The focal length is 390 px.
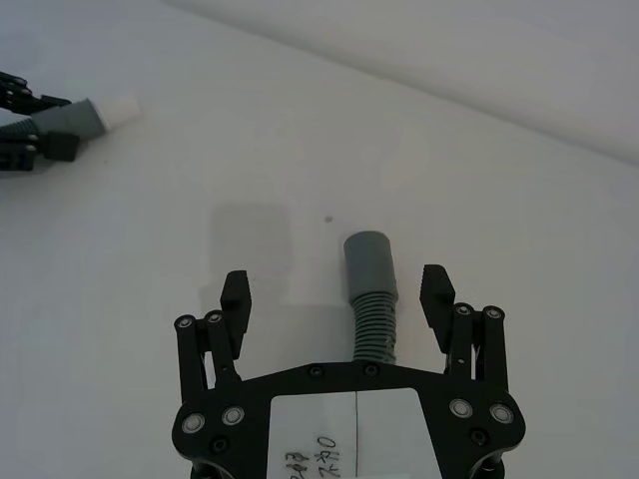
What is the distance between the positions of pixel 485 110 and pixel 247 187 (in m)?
0.243

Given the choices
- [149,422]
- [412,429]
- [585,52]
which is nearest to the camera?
[412,429]

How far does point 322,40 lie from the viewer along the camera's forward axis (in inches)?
15.48

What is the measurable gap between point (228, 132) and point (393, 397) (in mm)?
280

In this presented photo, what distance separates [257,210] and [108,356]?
13.7 cm

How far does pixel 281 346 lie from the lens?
0.242 meters

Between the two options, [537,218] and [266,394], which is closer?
[266,394]

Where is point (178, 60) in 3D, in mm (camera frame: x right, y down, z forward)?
(-136, -170, 370)

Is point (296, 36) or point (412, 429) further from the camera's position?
point (296, 36)

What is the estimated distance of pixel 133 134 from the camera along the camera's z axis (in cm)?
31.9

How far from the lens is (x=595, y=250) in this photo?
0.309 meters

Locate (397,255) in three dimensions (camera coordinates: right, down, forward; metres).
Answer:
(0.056, 0.012, 0.287)

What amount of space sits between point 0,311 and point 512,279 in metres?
0.340

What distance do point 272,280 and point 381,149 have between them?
0.518 feet

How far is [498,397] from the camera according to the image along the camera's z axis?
11.2cm

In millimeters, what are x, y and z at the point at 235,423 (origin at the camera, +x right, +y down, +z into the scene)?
(-23, 50, 105)

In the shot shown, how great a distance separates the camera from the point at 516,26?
317 mm

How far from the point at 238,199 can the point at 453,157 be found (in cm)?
19.2

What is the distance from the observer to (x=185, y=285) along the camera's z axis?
0.845 ft

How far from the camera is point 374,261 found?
250 mm

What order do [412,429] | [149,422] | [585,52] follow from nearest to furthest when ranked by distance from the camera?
[412,429], [149,422], [585,52]

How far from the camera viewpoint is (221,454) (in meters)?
0.097
